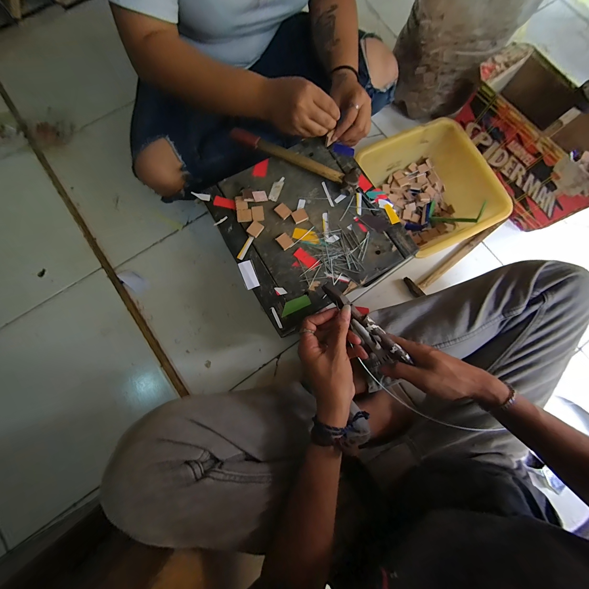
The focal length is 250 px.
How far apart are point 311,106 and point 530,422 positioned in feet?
1.63

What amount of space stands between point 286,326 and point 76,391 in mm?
490

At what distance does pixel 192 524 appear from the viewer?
279 millimetres

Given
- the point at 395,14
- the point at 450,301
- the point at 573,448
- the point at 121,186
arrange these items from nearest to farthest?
1. the point at 573,448
2. the point at 450,301
3. the point at 121,186
4. the point at 395,14

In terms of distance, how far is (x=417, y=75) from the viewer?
0.60m

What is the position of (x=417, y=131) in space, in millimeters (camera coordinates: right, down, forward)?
(280, -372, 575)

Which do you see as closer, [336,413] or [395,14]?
[336,413]

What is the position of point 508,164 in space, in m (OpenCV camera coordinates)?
(0.500, -0.303, 0.589)

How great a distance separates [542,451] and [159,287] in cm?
71.9

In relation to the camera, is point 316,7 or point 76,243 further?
point 76,243

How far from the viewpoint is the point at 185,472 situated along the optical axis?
0.895 feet

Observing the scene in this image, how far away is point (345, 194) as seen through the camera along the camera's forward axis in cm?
43.7

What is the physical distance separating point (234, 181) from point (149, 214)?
1.049ft

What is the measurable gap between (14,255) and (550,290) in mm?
1054

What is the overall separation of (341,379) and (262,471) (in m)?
0.16

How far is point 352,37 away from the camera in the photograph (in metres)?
0.48

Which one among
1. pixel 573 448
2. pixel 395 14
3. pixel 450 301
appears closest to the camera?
pixel 573 448

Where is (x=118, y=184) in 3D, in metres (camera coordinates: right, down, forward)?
(-0.440, -0.273, 0.630)

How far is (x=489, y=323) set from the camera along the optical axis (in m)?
0.42

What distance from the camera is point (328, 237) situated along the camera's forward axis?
423mm

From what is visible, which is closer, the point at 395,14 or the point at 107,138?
the point at 107,138

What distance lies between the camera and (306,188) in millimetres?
440

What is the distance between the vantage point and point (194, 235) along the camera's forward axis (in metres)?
0.63
